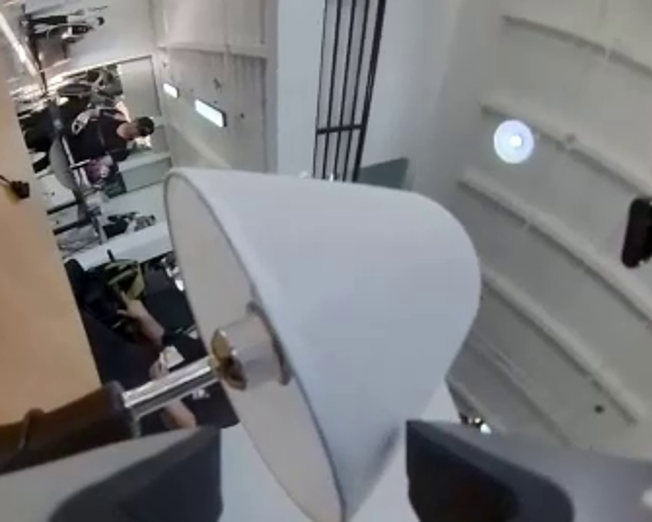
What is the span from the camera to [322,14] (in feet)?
7.171

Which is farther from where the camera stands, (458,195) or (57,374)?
(458,195)

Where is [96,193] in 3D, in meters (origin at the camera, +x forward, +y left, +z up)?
(1.993, 1.862, 0.589)

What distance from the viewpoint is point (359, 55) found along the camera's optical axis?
9.163ft

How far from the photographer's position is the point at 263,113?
282.9 centimetres

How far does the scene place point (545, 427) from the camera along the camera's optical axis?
4.184m

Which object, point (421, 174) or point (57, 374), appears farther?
point (421, 174)

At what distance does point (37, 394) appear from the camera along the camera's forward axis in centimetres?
21.2

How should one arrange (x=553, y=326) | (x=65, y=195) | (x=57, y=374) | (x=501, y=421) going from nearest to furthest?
(x=57, y=374) < (x=65, y=195) < (x=553, y=326) < (x=501, y=421)

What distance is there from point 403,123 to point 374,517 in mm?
4357

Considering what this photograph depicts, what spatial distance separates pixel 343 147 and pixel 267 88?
1175 millimetres

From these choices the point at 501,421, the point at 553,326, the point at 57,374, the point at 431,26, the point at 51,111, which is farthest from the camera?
the point at 501,421

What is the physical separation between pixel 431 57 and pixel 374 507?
4.839 metres

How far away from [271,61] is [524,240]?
436.1cm

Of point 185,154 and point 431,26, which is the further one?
point 185,154

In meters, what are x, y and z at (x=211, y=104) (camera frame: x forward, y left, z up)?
(3.697, 1.561, 2.219)

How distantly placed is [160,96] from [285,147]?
4424 millimetres

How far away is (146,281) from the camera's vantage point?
64.83 inches

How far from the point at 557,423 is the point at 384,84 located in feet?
19.703

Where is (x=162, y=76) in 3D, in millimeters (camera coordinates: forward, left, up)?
(4803, 3110, 3679)

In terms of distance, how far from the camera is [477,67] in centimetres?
387.0

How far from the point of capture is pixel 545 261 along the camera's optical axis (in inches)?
160.84

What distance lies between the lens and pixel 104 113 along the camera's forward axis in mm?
1996
